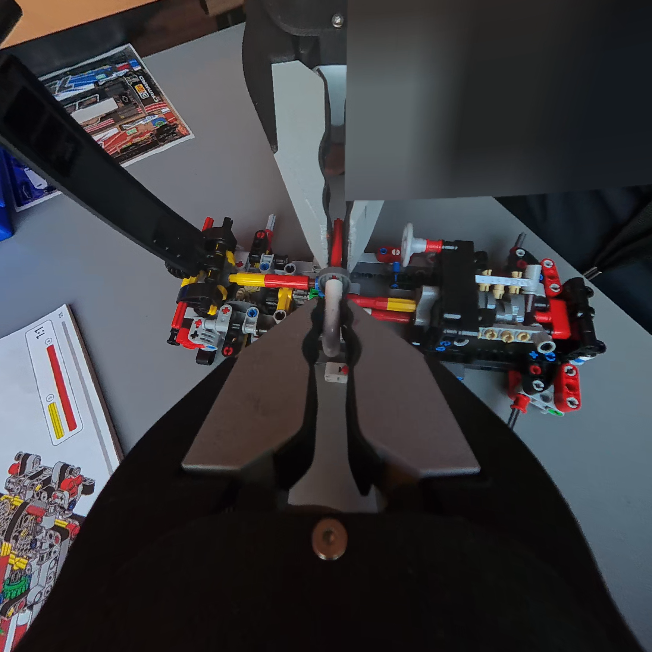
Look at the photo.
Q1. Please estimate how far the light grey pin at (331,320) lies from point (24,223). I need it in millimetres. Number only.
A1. 288

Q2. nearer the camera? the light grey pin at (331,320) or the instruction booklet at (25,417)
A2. light grey pin

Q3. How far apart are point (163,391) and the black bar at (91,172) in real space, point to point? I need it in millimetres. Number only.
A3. 125

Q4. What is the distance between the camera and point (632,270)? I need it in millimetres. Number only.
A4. 209

